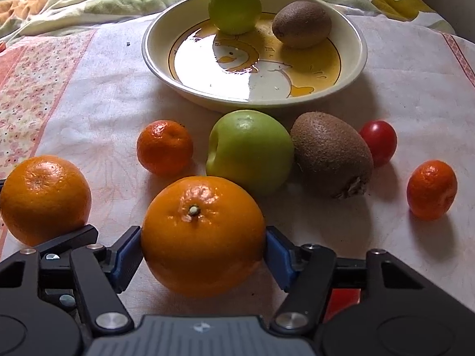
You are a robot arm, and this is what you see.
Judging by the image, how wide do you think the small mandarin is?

3.7cm

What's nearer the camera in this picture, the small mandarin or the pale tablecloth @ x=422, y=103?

the small mandarin

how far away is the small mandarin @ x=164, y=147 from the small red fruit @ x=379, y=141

14.2cm

